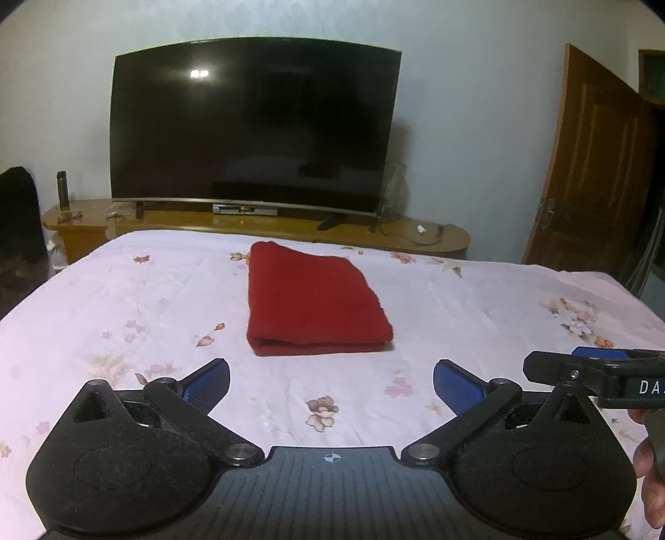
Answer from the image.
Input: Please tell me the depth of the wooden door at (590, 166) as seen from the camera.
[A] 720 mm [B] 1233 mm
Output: B
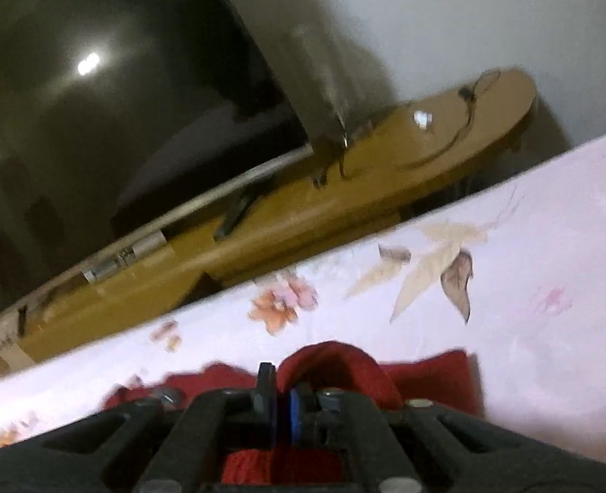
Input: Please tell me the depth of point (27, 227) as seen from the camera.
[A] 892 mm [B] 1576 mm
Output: A
